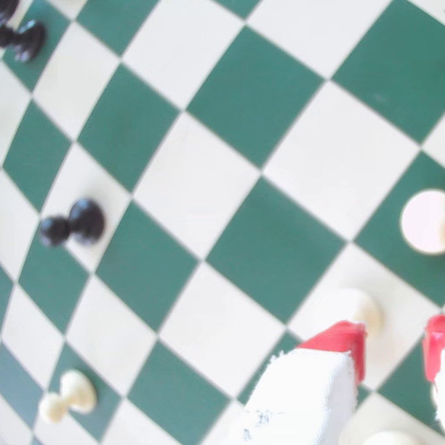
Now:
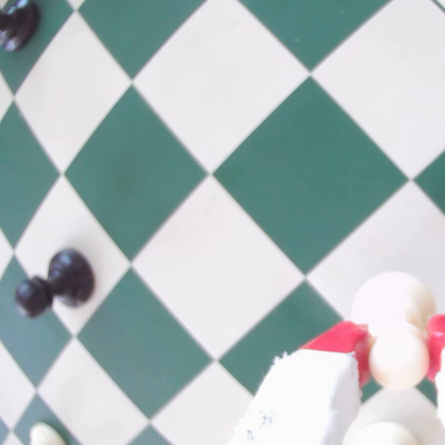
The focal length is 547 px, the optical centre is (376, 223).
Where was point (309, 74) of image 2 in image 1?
[245, 23]
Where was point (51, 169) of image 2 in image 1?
[65, 140]
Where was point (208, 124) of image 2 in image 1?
[177, 75]
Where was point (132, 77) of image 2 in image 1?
[120, 56]
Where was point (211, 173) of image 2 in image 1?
[183, 110]
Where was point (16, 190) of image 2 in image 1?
[39, 165]
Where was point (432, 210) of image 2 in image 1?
[348, 99]
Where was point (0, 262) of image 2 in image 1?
[28, 231]
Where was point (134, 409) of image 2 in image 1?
[143, 326]
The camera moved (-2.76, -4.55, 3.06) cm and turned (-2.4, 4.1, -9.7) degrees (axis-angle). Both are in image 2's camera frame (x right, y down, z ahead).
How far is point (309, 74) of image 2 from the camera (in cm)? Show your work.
Same point in image 1: (245, 23)
Lens distortion: too large to triangulate
Depth by eye ≈ 13.3 cm
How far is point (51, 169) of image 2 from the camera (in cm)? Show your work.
Same point in image 1: (65, 140)
Lens distortion: too large to triangulate
Depth by eye ≈ 14.0 cm
